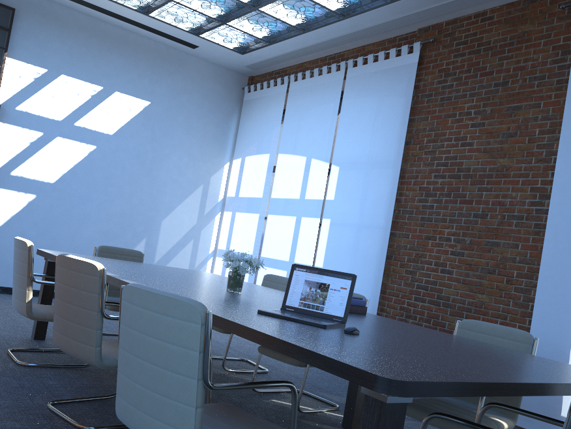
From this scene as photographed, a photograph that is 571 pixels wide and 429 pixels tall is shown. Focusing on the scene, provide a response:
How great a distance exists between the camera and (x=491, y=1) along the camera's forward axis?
232 inches

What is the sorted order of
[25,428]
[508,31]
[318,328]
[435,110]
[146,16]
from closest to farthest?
[318,328] → [25,428] → [508,31] → [435,110] → [146,16]

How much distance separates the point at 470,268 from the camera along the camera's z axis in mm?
5633

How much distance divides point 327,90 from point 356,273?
8.58 feet

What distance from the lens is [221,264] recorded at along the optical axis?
928cm

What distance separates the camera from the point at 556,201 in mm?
4987

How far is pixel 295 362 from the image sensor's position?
421 centimetres

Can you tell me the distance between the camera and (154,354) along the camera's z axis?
2077mm

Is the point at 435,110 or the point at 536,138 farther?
the point at 435,110

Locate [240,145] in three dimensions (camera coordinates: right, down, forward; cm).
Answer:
(-73, -112, 947)

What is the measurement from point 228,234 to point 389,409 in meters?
7.57

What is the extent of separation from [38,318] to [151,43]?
5635mm

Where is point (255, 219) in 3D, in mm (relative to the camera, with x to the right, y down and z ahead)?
(-447, 71, 8722)

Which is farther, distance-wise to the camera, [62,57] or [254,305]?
[62,57]

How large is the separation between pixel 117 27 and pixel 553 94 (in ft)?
19.8

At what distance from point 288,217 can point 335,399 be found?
3.57 meters

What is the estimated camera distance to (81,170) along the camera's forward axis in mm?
8247

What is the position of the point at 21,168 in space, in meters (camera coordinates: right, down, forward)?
(-3.54, -0.61, 7.79)

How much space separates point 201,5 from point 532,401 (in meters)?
5.75

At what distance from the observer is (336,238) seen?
7177 mm

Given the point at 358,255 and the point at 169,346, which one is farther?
the point at 358,255

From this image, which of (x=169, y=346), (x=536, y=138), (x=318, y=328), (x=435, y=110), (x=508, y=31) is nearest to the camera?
(x=169, y=346)

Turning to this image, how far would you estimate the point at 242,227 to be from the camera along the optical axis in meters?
8.99
